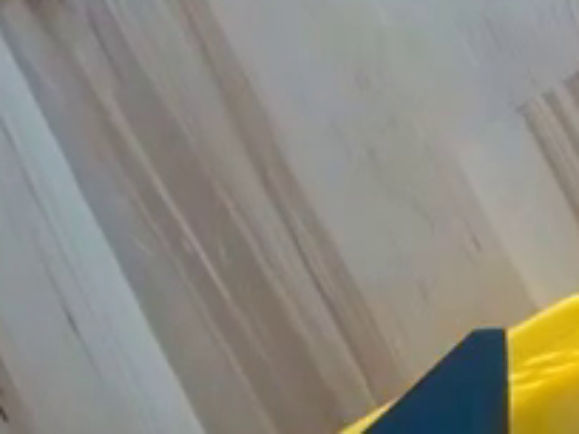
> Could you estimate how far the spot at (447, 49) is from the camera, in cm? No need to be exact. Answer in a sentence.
The estimated depth of the spot at (447, 49) from the camera is 20cm.
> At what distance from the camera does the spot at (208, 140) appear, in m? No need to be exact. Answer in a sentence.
The range from the camera to the spot at (208, 140) is 0.23m.
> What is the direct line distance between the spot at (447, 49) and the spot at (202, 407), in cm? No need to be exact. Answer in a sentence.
The spot at (447, 49) and the spot at (202, 407) are 10cm apart.
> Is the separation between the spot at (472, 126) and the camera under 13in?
Yes
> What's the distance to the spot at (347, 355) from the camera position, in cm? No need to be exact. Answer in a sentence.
The spot at (347, 355) has a depth from the camera of 21cm.
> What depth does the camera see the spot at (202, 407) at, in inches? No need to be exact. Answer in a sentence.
The camera is separated from the spot at (202, 407) by 9in.
